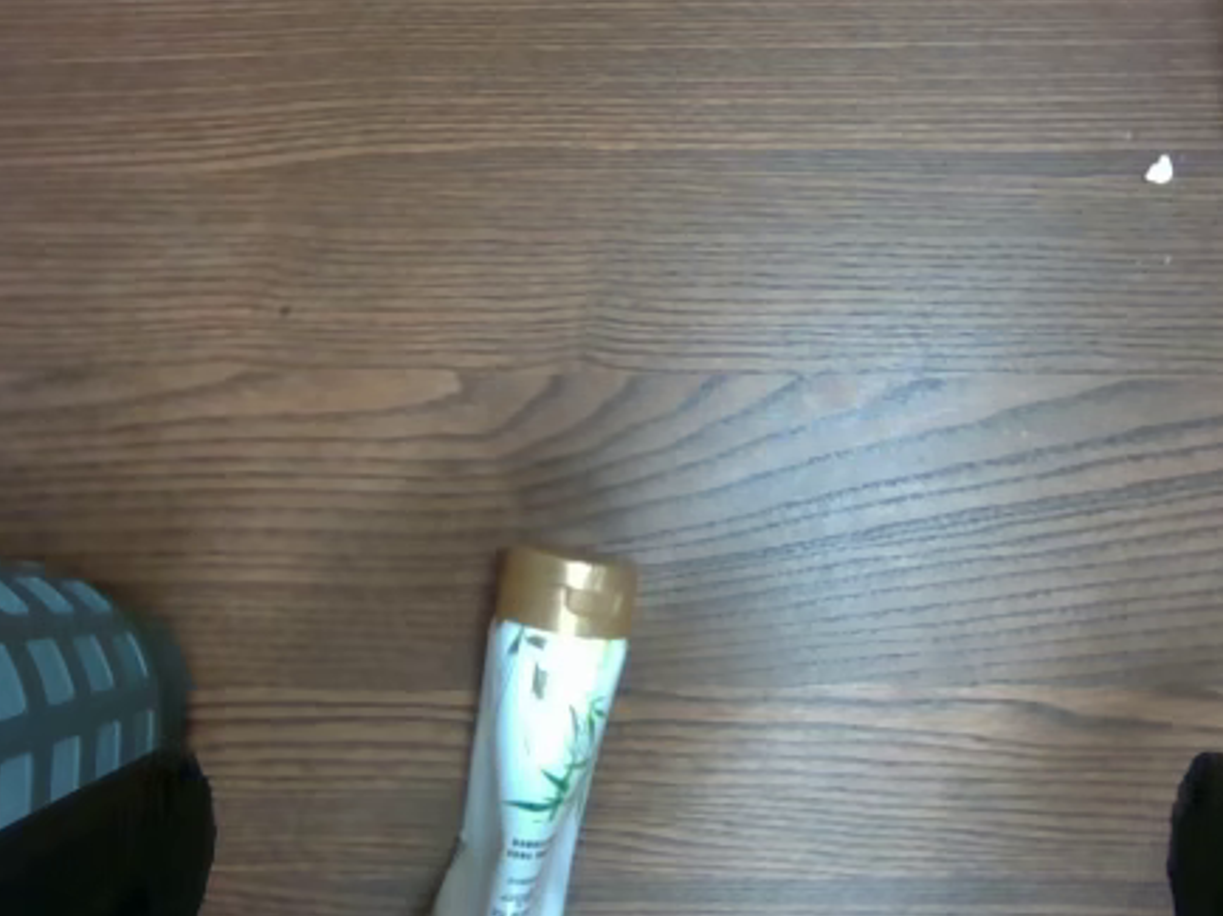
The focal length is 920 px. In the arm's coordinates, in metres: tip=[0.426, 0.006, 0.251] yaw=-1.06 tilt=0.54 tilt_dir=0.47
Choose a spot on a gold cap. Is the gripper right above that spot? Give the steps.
Gold cap: at (565, 593)
Spot straight below the gripper: (662, 622)
Gap right in the image ≈ -0.032 m
Gap up in the image ≈ 0.012 m
Image right, in the arm's axes = (cos(yaw), sin(yaw)) = (cos(-1.06), sin(-1.06)) = (0.489, -0.872)
Image up, in the arm's axes = (-sin(yaw), cos(yaw)) = (0.872, 0.489)
Move = gap right × image right + gap up × image up = -0.032 × (0.489, -0.872) + 0.012 × (0.872, 0.489) = (-0.005, 0.034) m
Goal = tip + move = (0.426, 0.006) + (-0.005, 0.034) = (0.421, 0.040) m
Length of the move = √((-0.005)² + 0.034²) = 0.034 m
Lined up (within 0.02 m)? 0.034 ≥ 0.02, so no
